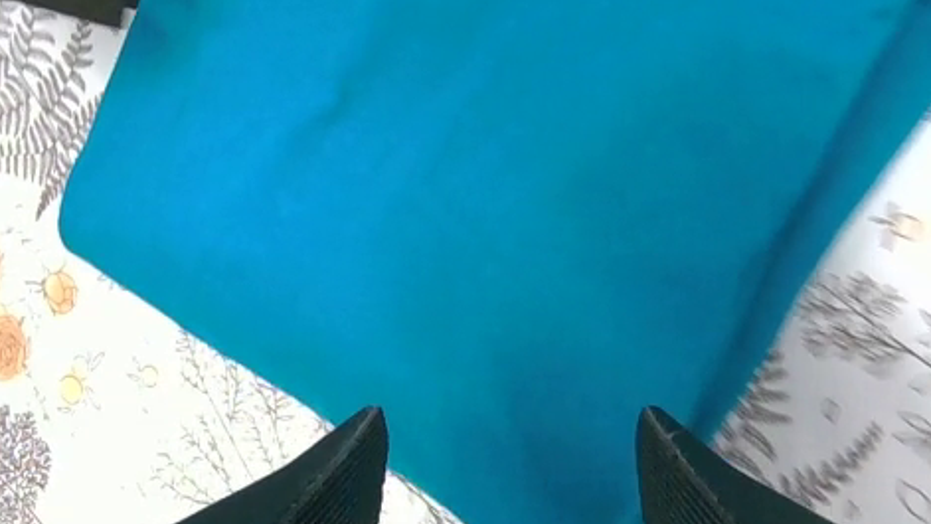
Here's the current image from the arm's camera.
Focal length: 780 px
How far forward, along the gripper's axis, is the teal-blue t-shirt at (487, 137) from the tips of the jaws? about 9.8 centimeters
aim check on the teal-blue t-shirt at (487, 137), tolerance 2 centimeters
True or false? true
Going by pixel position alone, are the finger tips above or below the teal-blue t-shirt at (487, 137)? below
